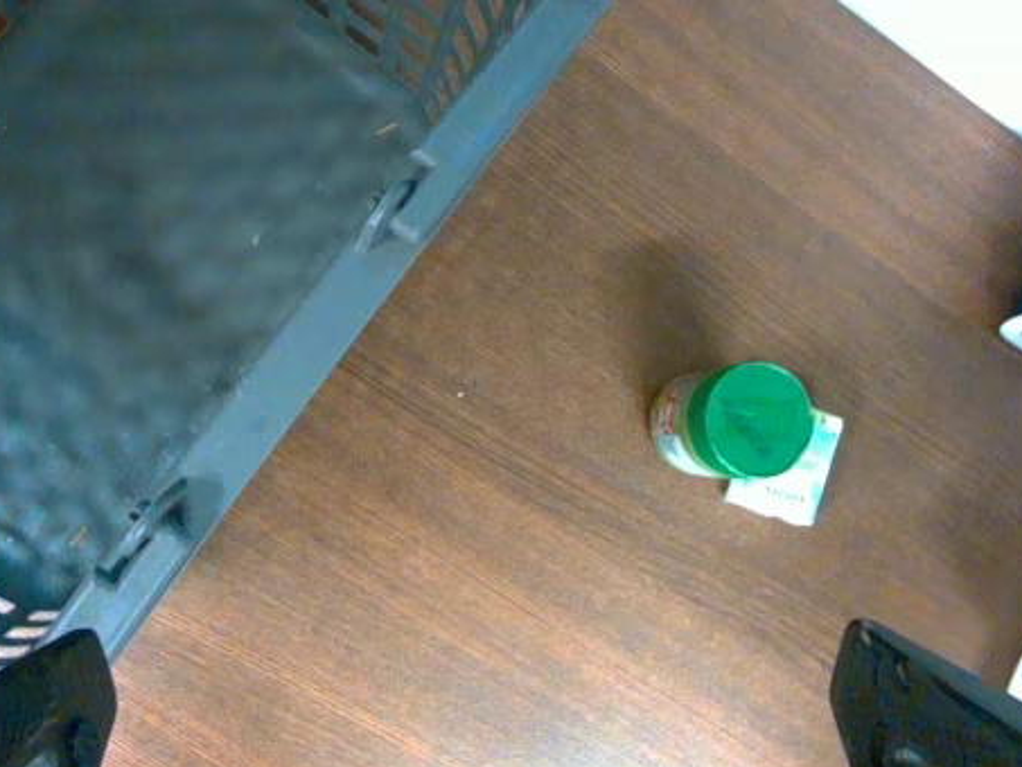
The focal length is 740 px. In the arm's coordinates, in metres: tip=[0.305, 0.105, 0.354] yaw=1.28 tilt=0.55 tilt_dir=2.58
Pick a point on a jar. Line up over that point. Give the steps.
Jar: pixel (734, 418)
Going straight down, the gripper lands at: (383, 501)
Error right in the image ≈ 0.189 m
Error up in the image ≈ 0.050 m
Image right, in the arm's axes = (cos(yaw), sin(yaw)) = (cos(1.28), sin(1.28)) = (0.287, 0.958)
Image up, in the arm's axes = (-sin(yaw), cos(yaw)) = (-0.958, 0.287)
Move = error right × image right + error up × image up = 0.189 × (0.287, 0.958) + 0.050 × (-0.958, 0.287) = (0.006, 0.195) m
Target = tip + move = (0.305, 0.105) + (0.006, 0.195) = (0.311, 0.300) m
Distance to move = √(0.006² + 0.195²) = 0.195 m
Lined up to begin with (within 0.02 m)? 0.195 ≥ 0.02, so no
